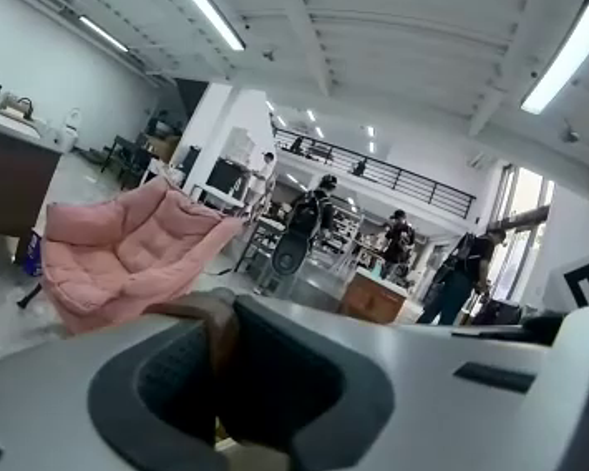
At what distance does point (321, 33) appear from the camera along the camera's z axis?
84.93 inches

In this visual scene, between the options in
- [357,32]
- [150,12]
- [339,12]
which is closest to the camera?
[339,12]

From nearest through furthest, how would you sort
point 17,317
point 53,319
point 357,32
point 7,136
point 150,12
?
point 7,136
point 17,317
point 53,319
point 357,32
point 150,12

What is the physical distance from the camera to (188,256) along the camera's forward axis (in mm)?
1016

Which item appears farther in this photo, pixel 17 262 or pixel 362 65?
pixel 362 65

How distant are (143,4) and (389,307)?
5012 millimetres

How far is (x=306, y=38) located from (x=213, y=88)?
2623mm

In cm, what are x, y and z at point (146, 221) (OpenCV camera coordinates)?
(-77.1, -5.0, 117.2)

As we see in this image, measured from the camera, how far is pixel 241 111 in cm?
395.1

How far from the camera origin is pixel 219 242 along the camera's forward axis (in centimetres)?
109.5

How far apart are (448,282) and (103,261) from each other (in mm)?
4246

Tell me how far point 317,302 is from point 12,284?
2.917 m

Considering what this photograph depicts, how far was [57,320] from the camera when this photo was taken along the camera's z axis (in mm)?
874

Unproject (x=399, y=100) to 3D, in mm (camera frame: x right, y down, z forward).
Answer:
(1409, -1626, 2897)

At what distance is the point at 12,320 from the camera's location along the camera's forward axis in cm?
67.3

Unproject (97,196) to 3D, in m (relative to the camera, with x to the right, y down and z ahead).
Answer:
(-2.663, -0.431, 2.695)

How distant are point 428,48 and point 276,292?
2835 mm

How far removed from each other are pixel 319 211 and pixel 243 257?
4.071 ft

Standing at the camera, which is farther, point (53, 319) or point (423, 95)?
point (423, 95)

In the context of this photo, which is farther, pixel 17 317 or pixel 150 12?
pixel 150 12

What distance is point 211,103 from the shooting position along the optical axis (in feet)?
13.130

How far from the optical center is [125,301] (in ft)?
2.186

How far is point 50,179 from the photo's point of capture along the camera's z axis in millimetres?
881
